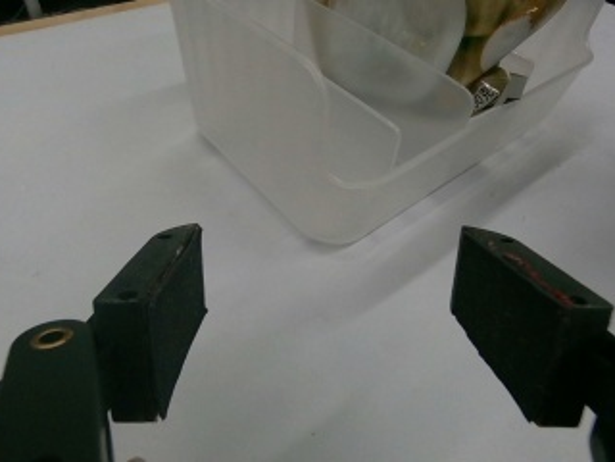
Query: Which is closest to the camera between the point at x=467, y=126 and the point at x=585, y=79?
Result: point at x=467, y=126
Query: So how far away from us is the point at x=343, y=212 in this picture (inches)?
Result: 7
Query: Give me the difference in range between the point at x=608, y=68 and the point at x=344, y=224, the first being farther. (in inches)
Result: 7
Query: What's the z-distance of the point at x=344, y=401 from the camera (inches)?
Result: 6
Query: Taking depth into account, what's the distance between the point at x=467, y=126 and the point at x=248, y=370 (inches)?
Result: 6
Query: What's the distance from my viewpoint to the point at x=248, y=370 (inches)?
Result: 6
